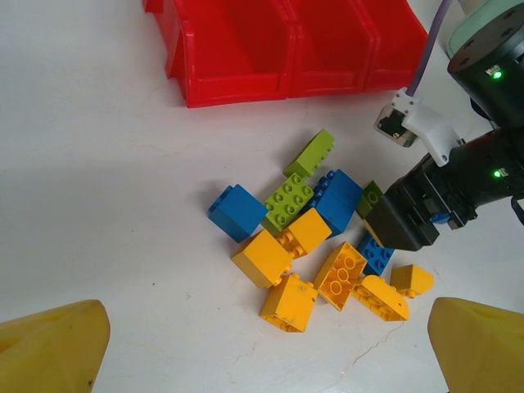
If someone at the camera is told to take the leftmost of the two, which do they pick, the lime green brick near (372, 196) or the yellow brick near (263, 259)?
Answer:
the yellow brick
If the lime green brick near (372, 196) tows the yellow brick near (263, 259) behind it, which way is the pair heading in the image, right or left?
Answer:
right
